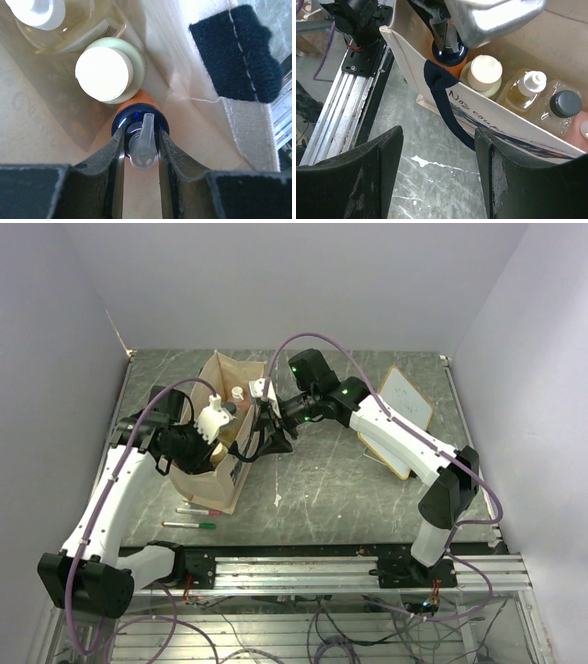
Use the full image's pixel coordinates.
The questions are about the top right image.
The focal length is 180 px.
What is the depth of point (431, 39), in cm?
26.8
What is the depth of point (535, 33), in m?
0.244
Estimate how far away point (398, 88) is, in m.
0.420
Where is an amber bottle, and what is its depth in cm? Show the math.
Position in the image: (524, 91)
Endpoints: (509, 80), (536, 98)
Apparent size = √((536 − 509)² + (98 − 80)²) = 32 px
Actual size ≈ 4.7 cm
Depth = focal length × actual size / apparent size = 180 × 4.7 / 32 = 26.4 cm
